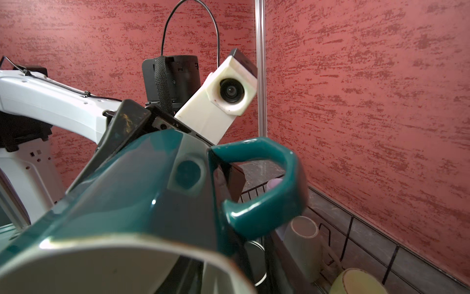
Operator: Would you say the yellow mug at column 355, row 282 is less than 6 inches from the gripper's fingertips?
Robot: No.
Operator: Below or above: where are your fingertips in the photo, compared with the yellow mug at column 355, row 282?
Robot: Above.
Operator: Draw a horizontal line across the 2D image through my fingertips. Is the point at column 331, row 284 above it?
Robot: No.
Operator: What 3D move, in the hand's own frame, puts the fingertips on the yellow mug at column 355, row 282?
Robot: Right by 7.0 inches, down by 7.4 inches, forward by 2.8 inches.
